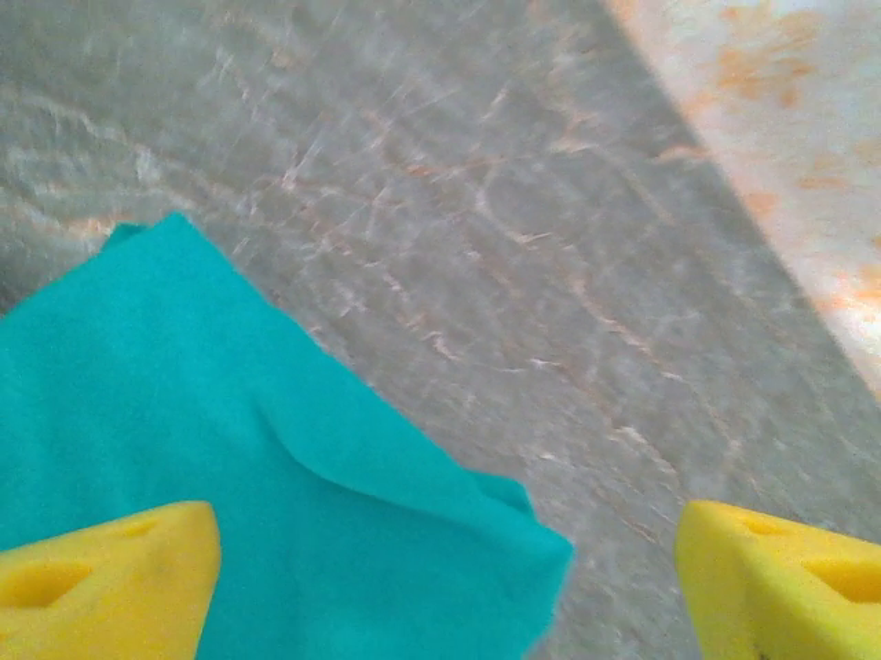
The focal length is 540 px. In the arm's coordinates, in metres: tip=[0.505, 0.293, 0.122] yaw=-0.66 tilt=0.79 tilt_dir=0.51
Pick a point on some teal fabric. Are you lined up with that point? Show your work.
Teal fabric: pixel (157, 385)
Spot straight below the gripper: (340, 499)
Gap right in the image ≈ -0.060 m
Gap up in the image ≈ 0.035 m
Image right, in the arm's axes = (cos(yaw), sin(yaw)) = (cos(-0.66), sin(-0.66)) = (0.790, -0.613)
Image up, in the arm's axes = (-sin(yaw), cos(yaw)) = (0.613, 0.790)
Move = gap right × image right + gap up × image up = -0.060 × (0.790, -0.613) + 0.035 × (0.613, 0.790) = (-0.026, 0.064) m
New position = tip + move = (0.505, 0.293) + (-0.026, 0.064) = (0.479, 0.357) m
Distance to move = √((-0.026)² + 0.064²) = 0.069 m
Lined up (within 0.02 m)? 0.069 ≥ 0.02, so no
